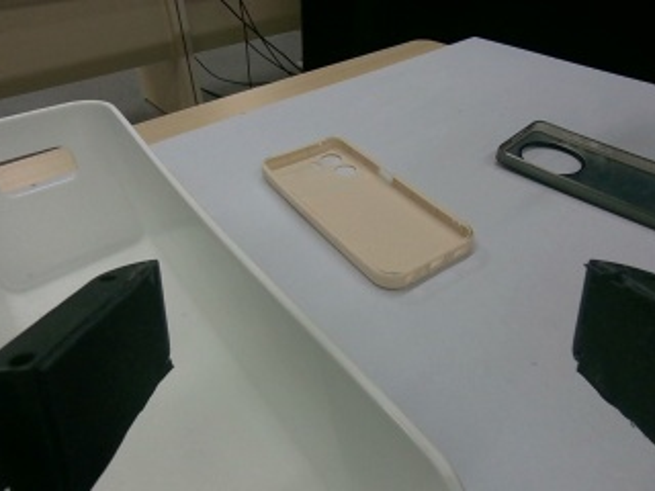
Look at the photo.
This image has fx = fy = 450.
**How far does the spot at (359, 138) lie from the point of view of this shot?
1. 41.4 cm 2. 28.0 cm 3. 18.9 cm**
1

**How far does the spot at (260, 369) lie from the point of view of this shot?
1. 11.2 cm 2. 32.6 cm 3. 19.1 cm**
3

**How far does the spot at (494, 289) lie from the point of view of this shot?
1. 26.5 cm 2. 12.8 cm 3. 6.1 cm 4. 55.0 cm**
1

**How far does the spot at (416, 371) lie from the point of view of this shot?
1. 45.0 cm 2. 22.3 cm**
2

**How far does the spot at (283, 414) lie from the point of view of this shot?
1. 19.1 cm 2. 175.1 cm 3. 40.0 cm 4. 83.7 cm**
1

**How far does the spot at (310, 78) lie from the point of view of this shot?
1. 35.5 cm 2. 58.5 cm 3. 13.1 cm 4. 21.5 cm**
2

